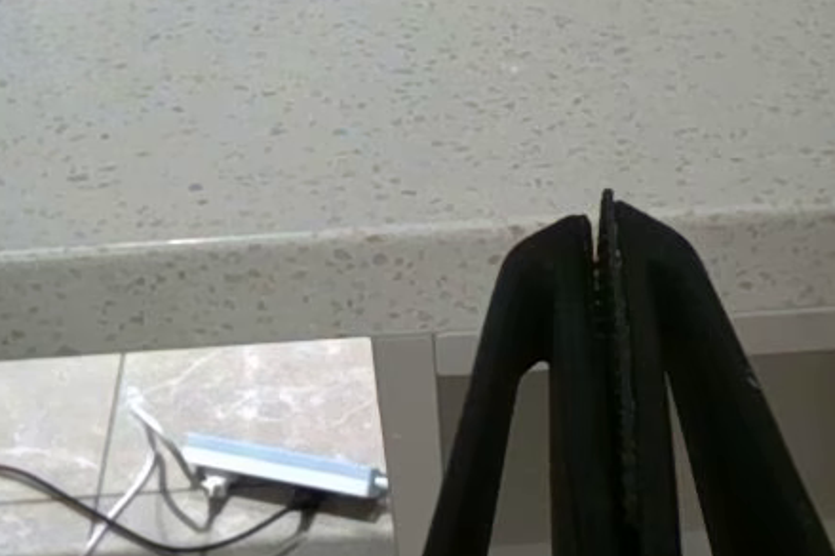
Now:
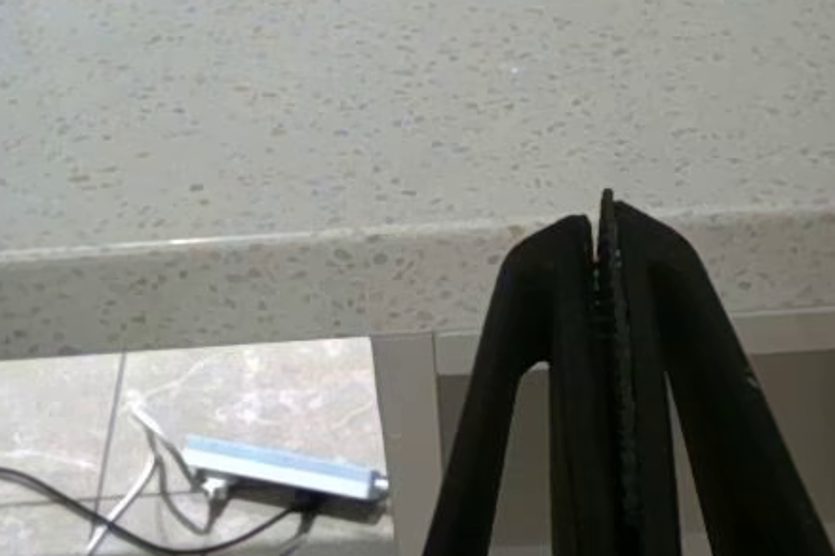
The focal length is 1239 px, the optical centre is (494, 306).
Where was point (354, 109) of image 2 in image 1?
[354, 108]
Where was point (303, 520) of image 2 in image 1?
[303, 518]
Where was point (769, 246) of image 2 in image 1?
[770, 246]
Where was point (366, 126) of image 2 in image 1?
[365, 125]
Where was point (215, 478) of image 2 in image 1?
[215, 476]
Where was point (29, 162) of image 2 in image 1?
[27, 162]
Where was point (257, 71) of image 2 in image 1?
[256, 70]
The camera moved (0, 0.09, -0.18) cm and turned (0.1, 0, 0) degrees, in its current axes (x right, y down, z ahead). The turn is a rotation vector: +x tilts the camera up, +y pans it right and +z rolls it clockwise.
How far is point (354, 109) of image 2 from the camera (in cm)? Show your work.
Same point in image 1: (354, 108)
Lens distortion: small
Corrected for the turn = (354, 108) rotated by (-0.1, 0, 0) degrees = (354, 110)
Shift in y = 110 − 109 = 1 px, too small to triangulate
Estimated depth ≈ 37.4 cm
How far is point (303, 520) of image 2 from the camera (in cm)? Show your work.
Same point in image 1: (303, 518)
Lens distortion: small
Corrected for the turn = (303, 518) rotated by (-0.1, 0, 0) degrees = (303, 520)
Shift in x = 303 − 303 = 0 px, too small to triangulate
Estimated depth ≈ 140.0 cm
